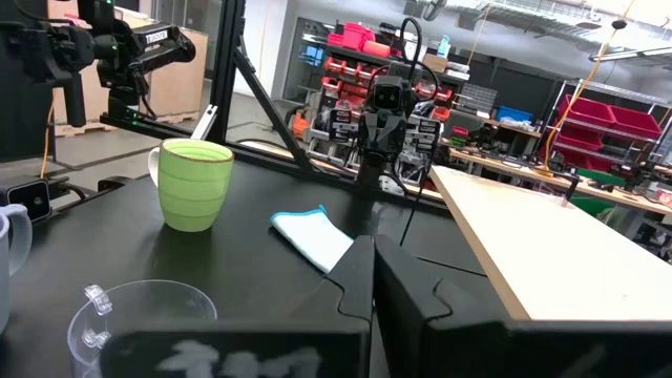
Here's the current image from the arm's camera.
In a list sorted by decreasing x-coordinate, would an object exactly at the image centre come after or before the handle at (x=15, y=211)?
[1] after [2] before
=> 2
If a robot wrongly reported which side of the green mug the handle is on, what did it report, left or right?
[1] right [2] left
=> 1
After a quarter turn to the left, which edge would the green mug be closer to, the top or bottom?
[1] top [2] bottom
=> 2
